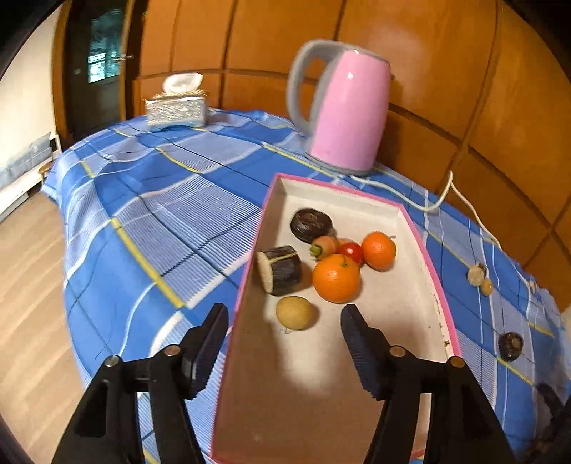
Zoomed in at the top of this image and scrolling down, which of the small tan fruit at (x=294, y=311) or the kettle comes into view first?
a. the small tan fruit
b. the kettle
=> b
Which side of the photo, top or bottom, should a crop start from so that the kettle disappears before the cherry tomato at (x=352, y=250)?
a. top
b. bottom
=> a
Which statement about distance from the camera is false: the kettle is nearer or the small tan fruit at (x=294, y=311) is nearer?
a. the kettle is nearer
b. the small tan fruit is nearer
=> a
